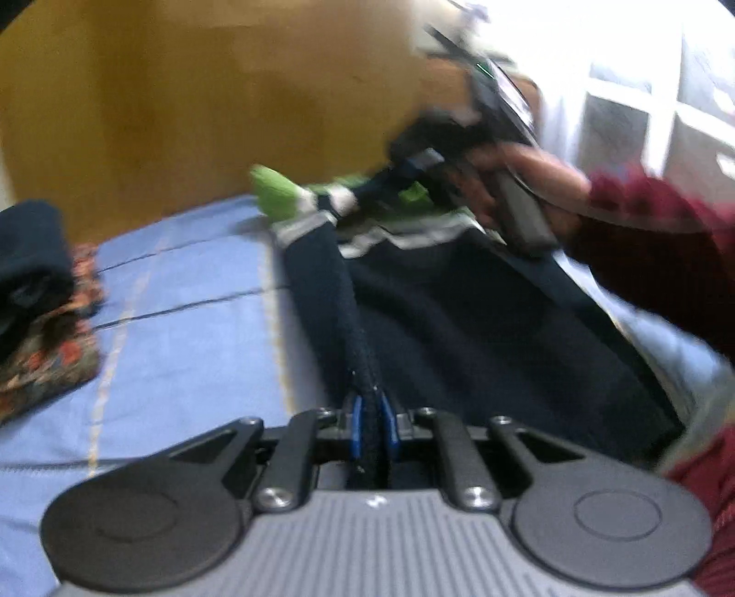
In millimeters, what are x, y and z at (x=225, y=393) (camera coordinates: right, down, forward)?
(-111, 60, 232)

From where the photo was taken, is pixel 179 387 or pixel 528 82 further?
pixel 528 82

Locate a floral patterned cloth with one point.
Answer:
(41, 321)

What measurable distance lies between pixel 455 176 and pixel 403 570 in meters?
0.326

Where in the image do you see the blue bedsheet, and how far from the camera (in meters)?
(183, 321), 0.292 meters

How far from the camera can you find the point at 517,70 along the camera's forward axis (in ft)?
1.891

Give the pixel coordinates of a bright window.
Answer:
(652,101)

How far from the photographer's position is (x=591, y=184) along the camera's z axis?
0.227 meters

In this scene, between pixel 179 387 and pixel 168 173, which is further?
pixel 168 173

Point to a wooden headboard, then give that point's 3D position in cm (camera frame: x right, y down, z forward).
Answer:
(206,101), at (-26.3, -33.2, 41.2)

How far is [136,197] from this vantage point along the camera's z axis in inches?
17.74

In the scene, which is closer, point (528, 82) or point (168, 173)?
point (168, 173)

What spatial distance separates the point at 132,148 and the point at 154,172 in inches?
2.40

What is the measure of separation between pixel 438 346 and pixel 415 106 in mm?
504

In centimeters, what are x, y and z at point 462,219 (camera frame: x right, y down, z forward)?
(11.1, -11.9, 41.5)

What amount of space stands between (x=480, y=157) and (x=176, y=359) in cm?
31.5

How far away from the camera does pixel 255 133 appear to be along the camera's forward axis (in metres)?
0.479

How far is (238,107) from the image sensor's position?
44.1 centimetres

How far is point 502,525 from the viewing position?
50 mm

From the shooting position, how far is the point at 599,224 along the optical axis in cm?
22.7

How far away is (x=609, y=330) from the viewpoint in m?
0.275
